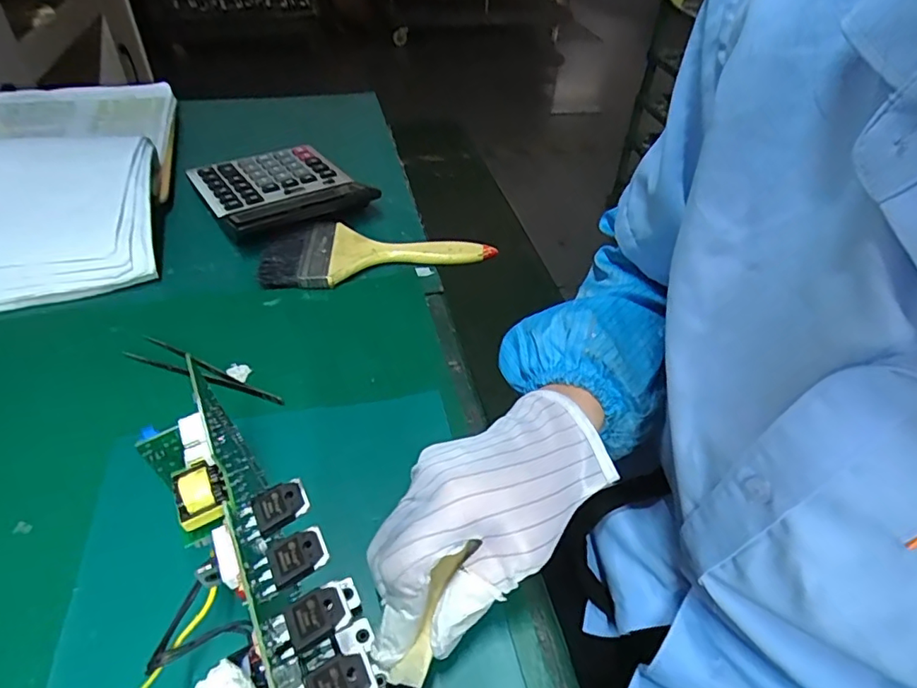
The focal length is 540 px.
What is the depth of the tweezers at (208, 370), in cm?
39.9
